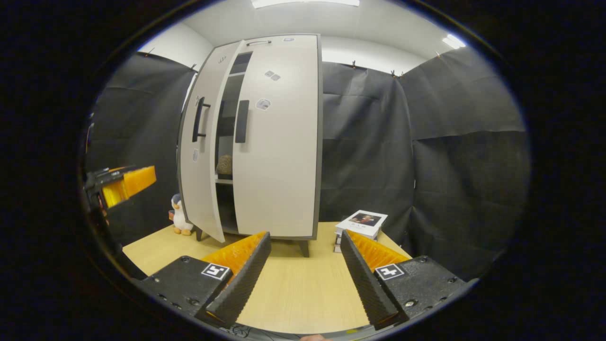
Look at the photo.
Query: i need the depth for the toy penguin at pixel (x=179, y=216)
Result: Approx. 51.0 cm.
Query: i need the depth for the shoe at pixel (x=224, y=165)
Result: Approx. 42.5 cm.
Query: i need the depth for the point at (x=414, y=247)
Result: Approx. 86.0 cm.
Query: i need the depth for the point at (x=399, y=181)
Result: Approx. 97.2 cm.
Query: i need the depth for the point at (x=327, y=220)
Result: Approx. 103.6 cm.
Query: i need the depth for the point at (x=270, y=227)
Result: Approx. 44.7 cm.
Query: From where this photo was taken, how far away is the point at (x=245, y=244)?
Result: Approx. 11.3 cm.
